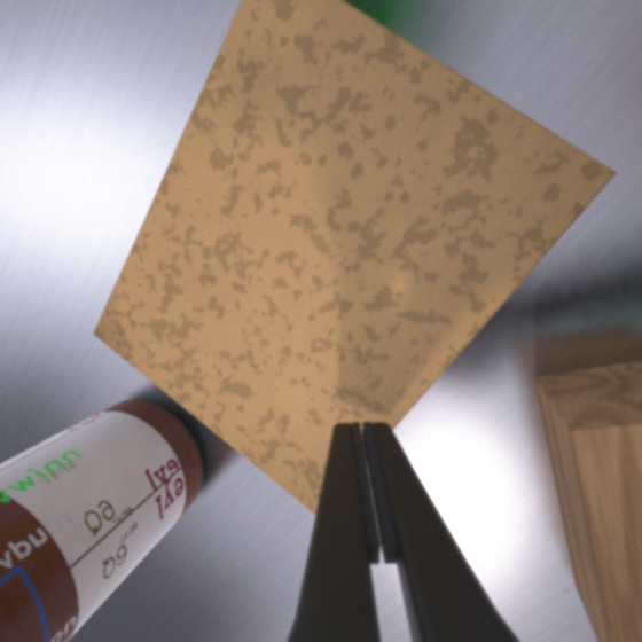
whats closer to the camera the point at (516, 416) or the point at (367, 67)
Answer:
The point at (367, 67)
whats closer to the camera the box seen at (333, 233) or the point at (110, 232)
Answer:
The box seen at (333, 233)
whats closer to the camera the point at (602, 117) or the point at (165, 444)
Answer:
The point at (602, 117)
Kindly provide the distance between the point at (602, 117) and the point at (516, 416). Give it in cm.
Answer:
Approximately 8.6 cm
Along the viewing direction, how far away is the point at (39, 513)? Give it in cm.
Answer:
Approximately 10.1 cm
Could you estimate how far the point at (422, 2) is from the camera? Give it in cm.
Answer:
Approximately 10.6 cm
